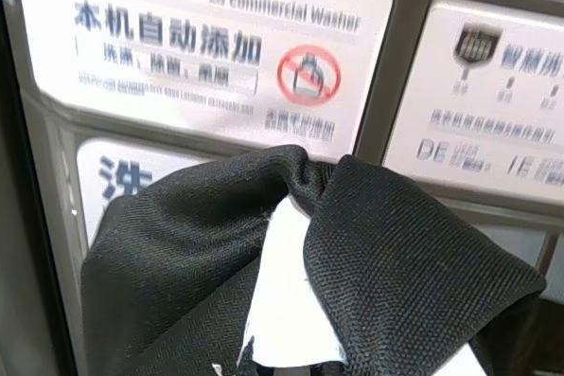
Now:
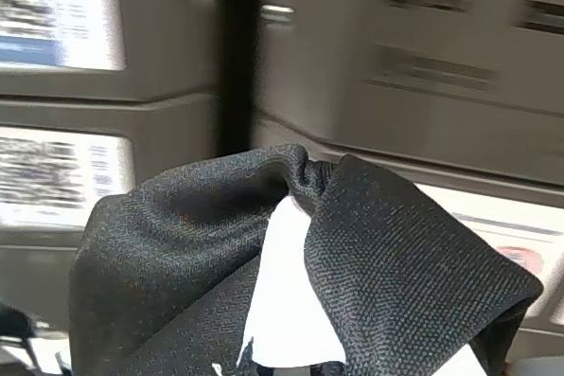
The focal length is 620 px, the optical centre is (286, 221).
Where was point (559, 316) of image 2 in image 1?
[387, 161]
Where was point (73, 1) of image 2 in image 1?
out of view
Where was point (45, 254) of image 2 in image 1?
out of view
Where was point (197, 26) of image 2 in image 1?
out of view
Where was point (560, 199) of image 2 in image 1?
out of view
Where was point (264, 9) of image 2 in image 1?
out of view
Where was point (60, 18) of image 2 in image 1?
out of view
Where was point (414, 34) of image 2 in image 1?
out of view
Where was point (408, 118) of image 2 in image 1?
out of view
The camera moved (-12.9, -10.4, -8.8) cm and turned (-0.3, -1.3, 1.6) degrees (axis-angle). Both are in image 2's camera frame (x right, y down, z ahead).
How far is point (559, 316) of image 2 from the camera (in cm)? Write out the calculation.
Match in image 1: (387, 161)
Lens distortion: small
With the camera's turn undone = (387, 161) rotated by (0.3, 1.3, -1.6) degrees = (400, 154)
Shift in y = 154 - 316 = -162 px
Pixels from centre = 154 - 221 = -67 px
Depth = (focal length * move down - pixels from centre * move ahead) / shift = (620 * (-10.4) - (-67) * (-8.8)) / (-162) = (-6448 - 589.6) / (-162) = -7037.6 / (-162) = 43.4 cm
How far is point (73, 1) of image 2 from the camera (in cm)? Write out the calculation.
Match in image 1: out of view, so can't triangulate
Depth by eye ~ 32.6 cm
